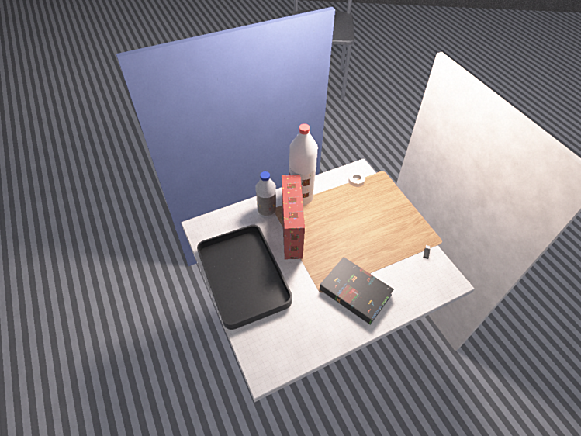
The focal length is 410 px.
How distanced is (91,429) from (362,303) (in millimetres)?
1296

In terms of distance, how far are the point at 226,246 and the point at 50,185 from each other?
1.75 m

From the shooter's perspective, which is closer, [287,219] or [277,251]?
[287,219]

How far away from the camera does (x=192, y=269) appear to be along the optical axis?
2.17m

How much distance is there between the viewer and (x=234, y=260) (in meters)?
1.31

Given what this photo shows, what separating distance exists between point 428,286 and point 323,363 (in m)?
0.41

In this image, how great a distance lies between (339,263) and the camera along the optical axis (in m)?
1.27

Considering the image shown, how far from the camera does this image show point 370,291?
1.21 metres

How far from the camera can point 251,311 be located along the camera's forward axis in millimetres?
1205

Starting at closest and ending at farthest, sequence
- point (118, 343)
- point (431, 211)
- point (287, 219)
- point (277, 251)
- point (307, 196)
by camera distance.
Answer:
point (287, 219) < point (277, 251) < point (307, 196) < point (431, 211) < point (118, 343)

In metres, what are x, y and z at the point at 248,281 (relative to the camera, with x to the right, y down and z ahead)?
(-0.128, 0.194, 1.267)

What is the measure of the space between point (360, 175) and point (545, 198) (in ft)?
1.95

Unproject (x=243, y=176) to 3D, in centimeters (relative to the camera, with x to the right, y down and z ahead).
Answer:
(-21.1, -18.7, 187.4)

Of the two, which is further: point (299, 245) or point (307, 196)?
point (307, 196)

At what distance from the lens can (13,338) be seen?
6.319 feet

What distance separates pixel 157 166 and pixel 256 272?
0.64m

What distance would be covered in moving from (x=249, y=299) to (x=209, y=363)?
79.8 centimetres

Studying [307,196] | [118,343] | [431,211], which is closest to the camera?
[307,196]

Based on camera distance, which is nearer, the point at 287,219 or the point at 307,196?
the point at 287,219

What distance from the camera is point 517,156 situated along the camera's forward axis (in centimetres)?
123.5

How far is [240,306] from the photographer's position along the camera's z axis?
1213 mm

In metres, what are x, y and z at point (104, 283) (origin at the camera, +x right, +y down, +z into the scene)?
(-0.947, 0.334, 2.111)

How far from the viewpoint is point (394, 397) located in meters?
1.78
